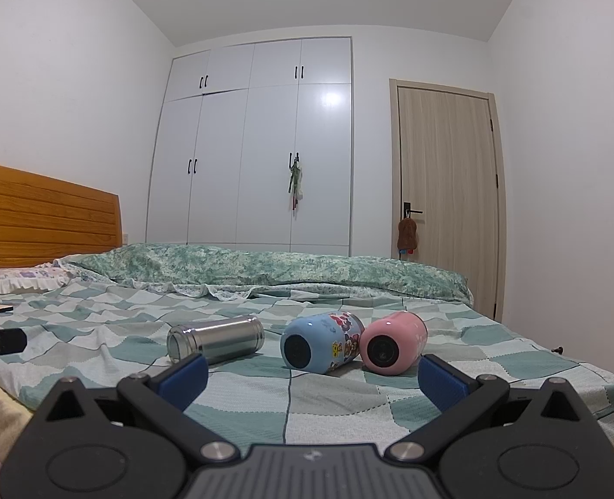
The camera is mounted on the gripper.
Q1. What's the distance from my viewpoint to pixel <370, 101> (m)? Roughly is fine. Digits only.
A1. 2.4

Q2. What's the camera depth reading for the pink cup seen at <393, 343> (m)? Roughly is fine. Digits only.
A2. 0.4

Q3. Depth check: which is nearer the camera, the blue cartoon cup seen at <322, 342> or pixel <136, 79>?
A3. blue cartoon cup seen at <322, 342>

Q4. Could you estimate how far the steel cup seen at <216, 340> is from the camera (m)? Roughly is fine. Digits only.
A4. 0.4

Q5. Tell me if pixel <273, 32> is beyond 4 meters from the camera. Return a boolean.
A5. False

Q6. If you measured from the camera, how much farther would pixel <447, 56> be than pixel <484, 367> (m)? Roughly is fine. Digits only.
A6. 1.9

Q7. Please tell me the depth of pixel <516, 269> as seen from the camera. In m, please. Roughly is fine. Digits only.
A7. 2.1

